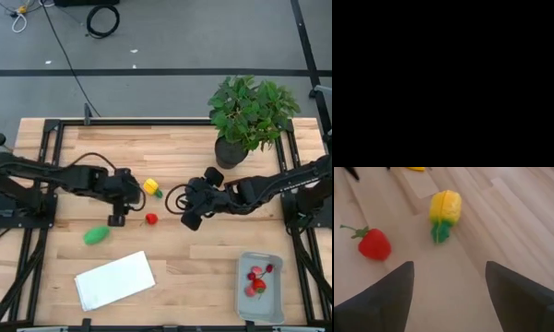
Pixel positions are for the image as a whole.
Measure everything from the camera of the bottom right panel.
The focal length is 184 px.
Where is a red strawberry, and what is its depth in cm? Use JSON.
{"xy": [375, 243], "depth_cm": 24.4}
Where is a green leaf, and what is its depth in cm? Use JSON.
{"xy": [440, 231], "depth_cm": 26.3}
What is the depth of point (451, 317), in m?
0.234
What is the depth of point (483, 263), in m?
0.270
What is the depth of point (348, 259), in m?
0.261
